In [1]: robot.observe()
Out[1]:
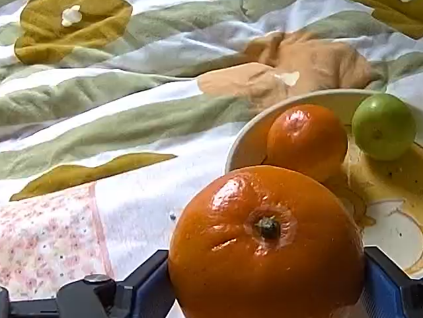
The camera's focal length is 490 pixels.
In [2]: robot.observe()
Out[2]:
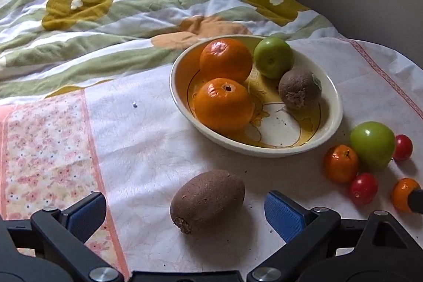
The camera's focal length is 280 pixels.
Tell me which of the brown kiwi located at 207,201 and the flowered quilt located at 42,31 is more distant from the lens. The flowered quilt.
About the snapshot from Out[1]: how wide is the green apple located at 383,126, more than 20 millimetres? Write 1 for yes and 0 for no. 1
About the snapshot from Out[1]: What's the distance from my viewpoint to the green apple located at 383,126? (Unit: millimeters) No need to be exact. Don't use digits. Three hundred seventy-three millimetres.
